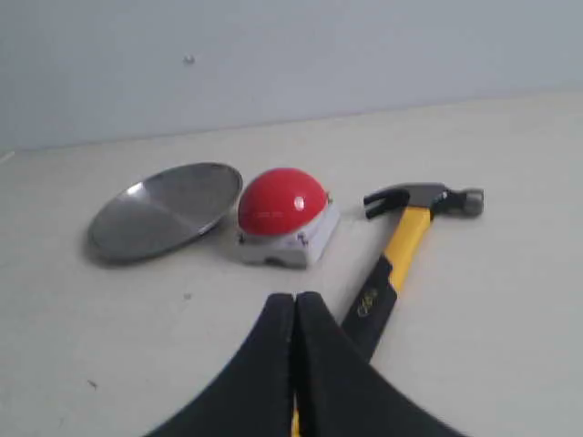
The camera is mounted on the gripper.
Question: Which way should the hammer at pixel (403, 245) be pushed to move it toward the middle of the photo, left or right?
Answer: Left.

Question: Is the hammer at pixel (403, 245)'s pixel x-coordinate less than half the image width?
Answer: No.

